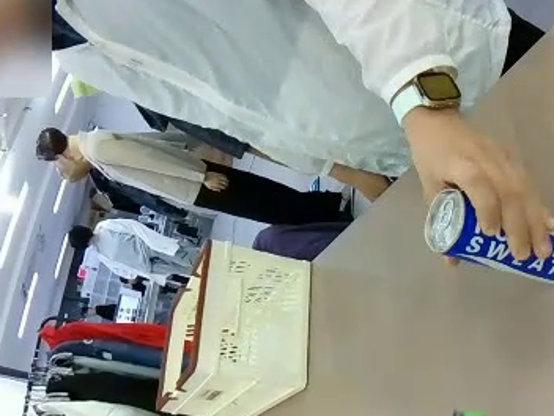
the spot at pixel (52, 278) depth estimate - 5041 millimeters
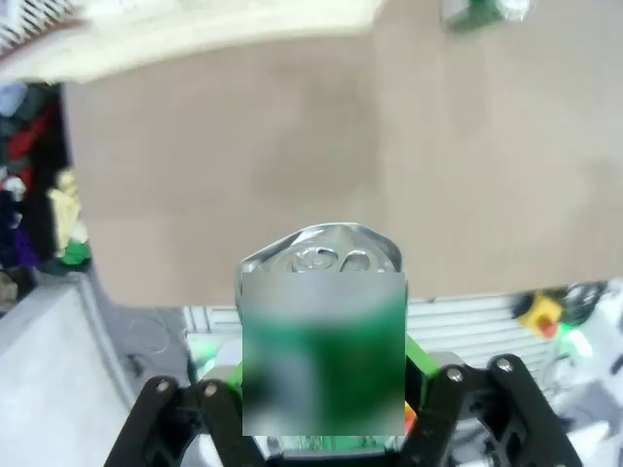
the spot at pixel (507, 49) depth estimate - 352 millimeters
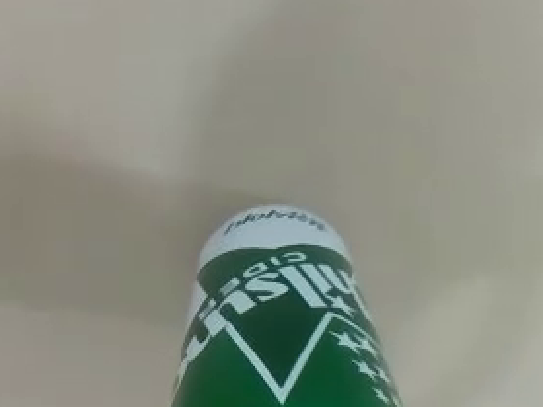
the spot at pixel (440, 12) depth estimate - 212 millimeters
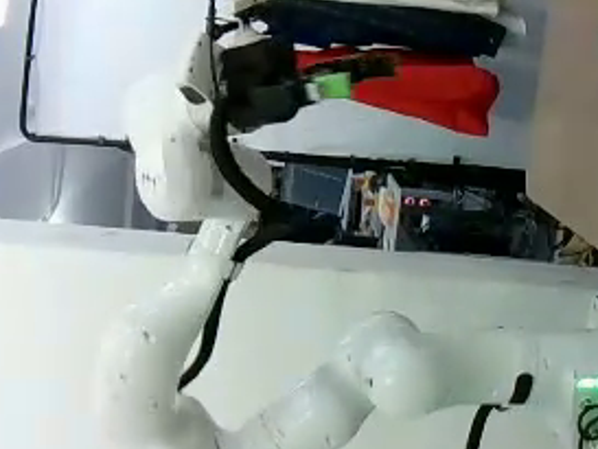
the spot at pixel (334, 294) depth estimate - 1972 millimeters
